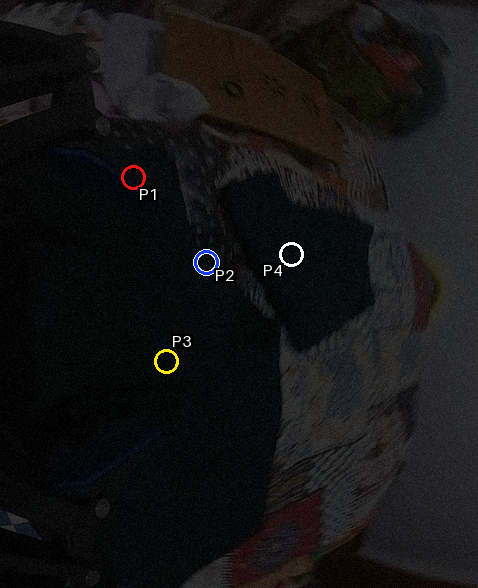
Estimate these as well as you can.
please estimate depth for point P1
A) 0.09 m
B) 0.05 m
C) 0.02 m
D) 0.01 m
A) 0.09 m
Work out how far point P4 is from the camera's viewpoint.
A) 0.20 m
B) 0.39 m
B) 0.39 m
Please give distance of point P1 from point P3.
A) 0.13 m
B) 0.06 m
A) 0.13 m
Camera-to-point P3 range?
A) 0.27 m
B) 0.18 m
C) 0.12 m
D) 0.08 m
B) 0.18 m
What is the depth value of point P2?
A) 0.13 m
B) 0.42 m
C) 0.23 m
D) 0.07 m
C) 0.23 m
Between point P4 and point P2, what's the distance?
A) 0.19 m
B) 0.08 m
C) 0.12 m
A) 0.19 m
